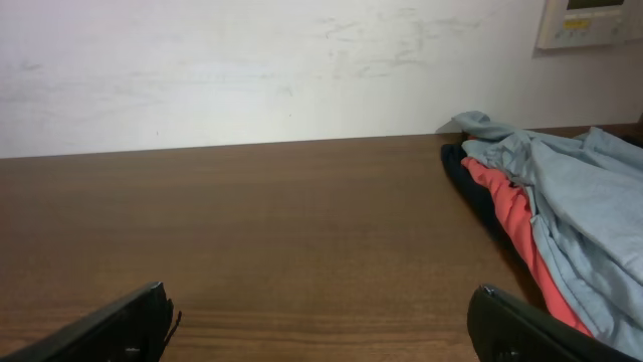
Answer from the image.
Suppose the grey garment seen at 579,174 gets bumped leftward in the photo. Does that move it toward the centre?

yes

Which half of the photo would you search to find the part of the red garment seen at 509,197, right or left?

right

